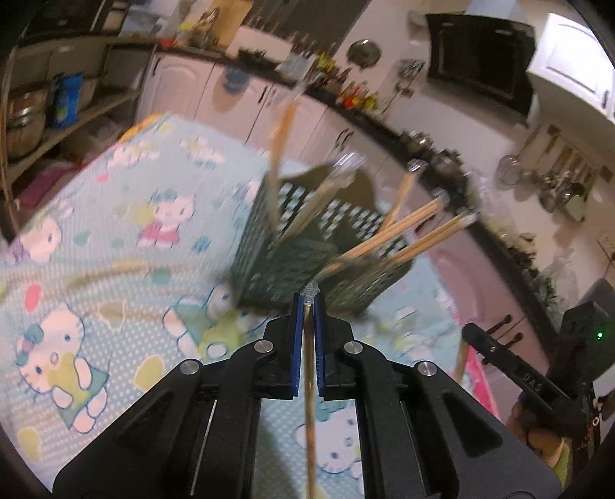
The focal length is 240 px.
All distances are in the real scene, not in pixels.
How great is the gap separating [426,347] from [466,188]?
0.52m

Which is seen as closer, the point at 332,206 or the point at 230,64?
the point at 332,206

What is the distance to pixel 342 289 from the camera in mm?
259

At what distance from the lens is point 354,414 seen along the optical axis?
7.78 inches

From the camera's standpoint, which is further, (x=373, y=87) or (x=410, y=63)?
(x=373, y=87)

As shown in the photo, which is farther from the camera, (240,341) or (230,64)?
(230,64)

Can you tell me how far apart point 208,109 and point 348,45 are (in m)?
1.37

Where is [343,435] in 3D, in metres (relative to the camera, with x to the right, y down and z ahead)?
(0.036, 0.187, 0.176)

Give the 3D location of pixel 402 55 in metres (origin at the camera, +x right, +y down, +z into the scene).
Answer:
(0.899, -1.785, 1.561)

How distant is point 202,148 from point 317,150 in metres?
1.14

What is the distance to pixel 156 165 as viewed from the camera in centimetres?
33.0

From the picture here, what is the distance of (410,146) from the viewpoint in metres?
0.85

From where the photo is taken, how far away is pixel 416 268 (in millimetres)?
514

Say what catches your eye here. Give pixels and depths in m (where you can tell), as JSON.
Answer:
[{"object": "chopstick", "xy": [309, 402]}, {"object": "dark green perforated holder", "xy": [307, 245], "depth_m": 0.194}, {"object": "cartoon cloth", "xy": [115, 230], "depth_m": 0.212}]

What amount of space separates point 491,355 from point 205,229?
35.3 cm

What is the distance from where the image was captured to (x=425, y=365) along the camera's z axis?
0.06m

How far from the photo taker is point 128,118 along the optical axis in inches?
41.18

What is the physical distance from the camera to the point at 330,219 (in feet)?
0.90
